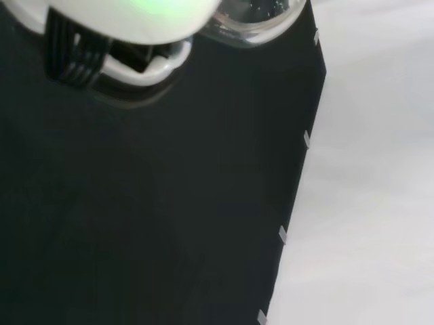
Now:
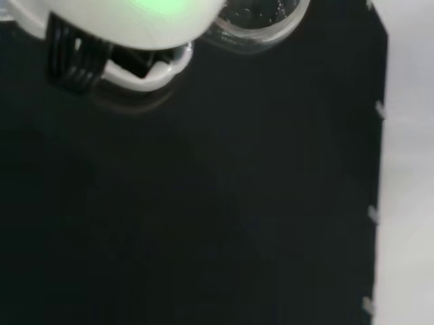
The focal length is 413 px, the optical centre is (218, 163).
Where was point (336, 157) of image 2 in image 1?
[262, 176]
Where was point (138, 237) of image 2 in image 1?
[68, 227]
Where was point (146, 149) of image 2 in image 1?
[92, 138]
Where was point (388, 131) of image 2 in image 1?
[308, 160]
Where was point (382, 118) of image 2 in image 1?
[306, 148]
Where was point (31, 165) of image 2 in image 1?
out of view
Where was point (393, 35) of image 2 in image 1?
[328, 74]
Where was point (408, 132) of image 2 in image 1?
[326, 164]
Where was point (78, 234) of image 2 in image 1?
[7, 214]
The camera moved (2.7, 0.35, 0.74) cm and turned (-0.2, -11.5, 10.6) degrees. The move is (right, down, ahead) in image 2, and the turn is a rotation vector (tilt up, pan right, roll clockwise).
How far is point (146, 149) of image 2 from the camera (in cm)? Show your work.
Same point in image 1: (92, 138)
Lens distortion: small
Corrected for the turn = (92, 138) rotated by (0.2, 11.5, -10.6) degrees = (176, 153)
Parallax in x = 176 - 146 = 30 px
Pixels from centre = 176 - 218 = -42 px
Depth = (focal length · move right - pixels from centre · move ahead) / parallax = (413 · 2.7 - (-42) · 0.74) / 30 = (1115.1 - (-31.08)) / 30 = 1146.18 / 30 = 38.2 cm
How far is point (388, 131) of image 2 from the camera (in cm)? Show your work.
Same point in image 1: (308, 160)
Lens distortion: small
Corrected for the turn = (308, 160) rotated by (0.2, 11.5, -10.6) degrees = (397, 133)
Parallax in x = 397 - 388 = 9 px, too small to triangulate
Depth ≈ 85.4 cm
